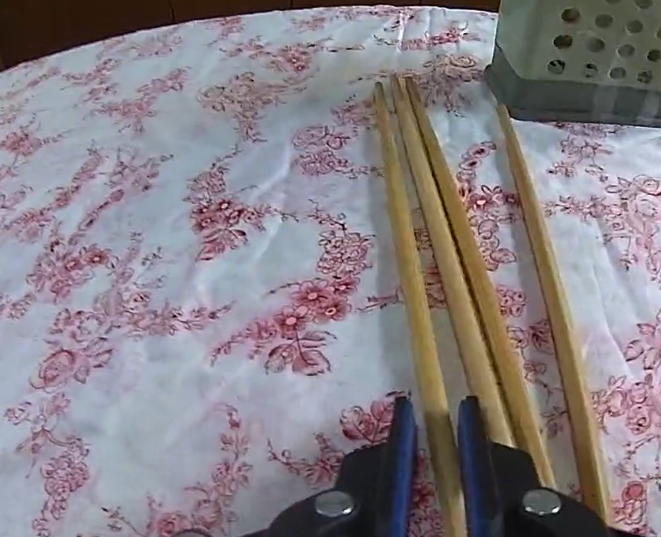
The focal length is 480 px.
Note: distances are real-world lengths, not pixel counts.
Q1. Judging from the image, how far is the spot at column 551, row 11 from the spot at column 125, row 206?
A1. ~207 mm

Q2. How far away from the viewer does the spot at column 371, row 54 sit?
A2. ~270 mm

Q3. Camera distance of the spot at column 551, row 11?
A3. ~172 mm

